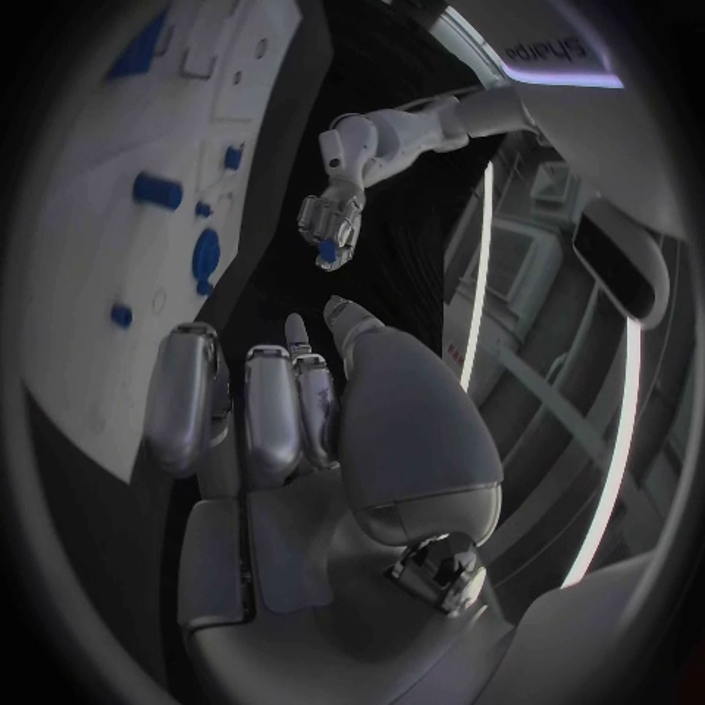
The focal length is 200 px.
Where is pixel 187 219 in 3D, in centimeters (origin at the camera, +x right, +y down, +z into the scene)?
(-18.5, -12.0, 16.2)

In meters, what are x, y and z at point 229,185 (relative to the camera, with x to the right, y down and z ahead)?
(-0.181, -0.202, 0.230)

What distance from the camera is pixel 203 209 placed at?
0.582ft

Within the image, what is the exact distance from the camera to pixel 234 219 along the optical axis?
0.979ft

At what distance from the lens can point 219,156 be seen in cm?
16.2

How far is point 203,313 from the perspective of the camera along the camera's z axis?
0.293 m

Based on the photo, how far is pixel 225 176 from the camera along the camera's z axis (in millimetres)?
197

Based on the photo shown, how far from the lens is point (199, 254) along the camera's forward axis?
0.204m

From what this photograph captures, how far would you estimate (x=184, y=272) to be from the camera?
19.2 centimetres

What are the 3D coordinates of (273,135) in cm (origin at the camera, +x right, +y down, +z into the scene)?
(-15.6, -36.0, 30.3)

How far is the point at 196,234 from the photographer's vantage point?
7.57 inches

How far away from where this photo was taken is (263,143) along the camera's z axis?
10.90 inches
